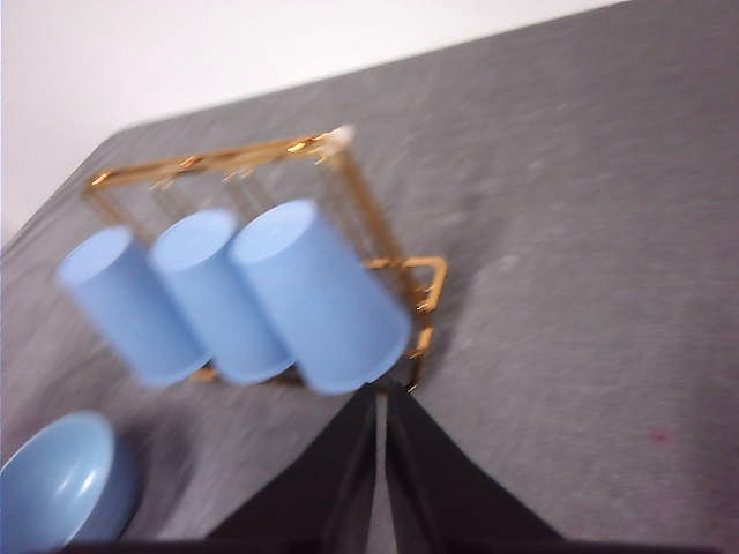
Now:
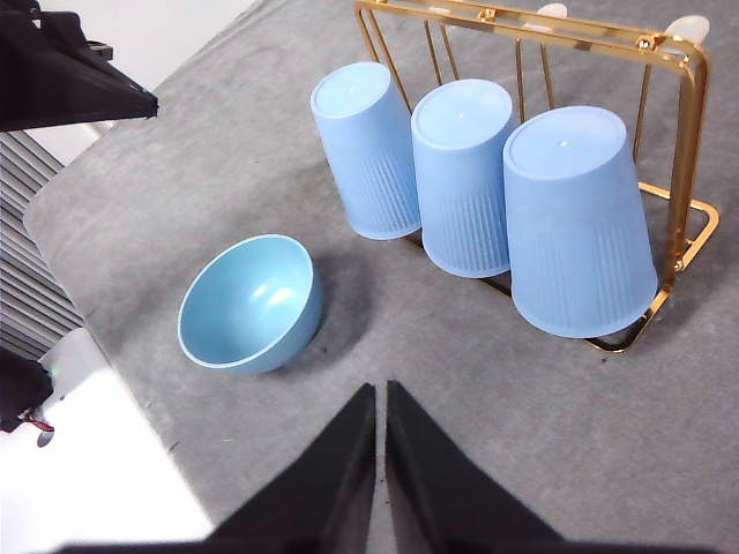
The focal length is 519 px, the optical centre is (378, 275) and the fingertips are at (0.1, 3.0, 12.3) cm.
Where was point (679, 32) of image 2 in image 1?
[325, 134]
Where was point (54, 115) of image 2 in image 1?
out of view
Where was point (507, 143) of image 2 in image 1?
[235, 245]
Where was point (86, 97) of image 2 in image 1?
out of view
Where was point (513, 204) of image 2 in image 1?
[260, 289]
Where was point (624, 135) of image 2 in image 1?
[314, 210]
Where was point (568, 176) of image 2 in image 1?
[283, 249]
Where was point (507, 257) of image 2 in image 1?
[291, 347]
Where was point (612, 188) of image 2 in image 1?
[322, 248]
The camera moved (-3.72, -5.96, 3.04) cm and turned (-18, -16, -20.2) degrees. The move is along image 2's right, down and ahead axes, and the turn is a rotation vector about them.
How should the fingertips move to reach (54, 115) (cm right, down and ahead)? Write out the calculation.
In image 1: out of view, so can't triangulate
Depth ≈ 26.4 cm
Right of the camera = (x - centre x) * depth / focal length = (54 - 378) * 26.4 / 519 = -16.5 cm
Down from the camera = (y - centre y) * depth / focal length = (115 - 275) * 26.4 / 519 = -8.1 cm
From the fingertips = (right, down, depth) - fingertips = (-16.5, -8.1, 26.4) - (0.1, 3.0, 12.3) = (-16.6, -11.1, 14.1) cm
Between the fingers? no
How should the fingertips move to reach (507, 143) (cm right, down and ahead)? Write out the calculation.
In image 1: (235, 245)
Lens distortion: small
Without the rotation = (235, 245) rotated by (18, 16, 20.2) degrees = (426, 54)
Disparity in y = 54 - 143 = -89 px
Pixels from centre = 54 - 275 = -221 px
Depth = (focal length * move down - pixels from centre * move ahead) / disparity = (519 * (-5.96) - (-221) * 3.04) / (-89) = (-3093.24 - (-671.84)) / (-89) = -2421.4 / (-89) = 27.2 cm
Right of the camera = (x - centre x) * depth / focal length = (507 - 378) * 27.2 / 519 = 6.8 cm
Down from the camera = (y - centre y) * depth / focal length = (143 - 275) * 27.2 / 519 = -6.9 cm
From the fingertips = (right, down, depth) - fingertips = (6.8, -6.9, 27.2) - (0.1, 3.0, 12.3) = (6.7, -9.9, 14.9) cm
Between the fingers? no
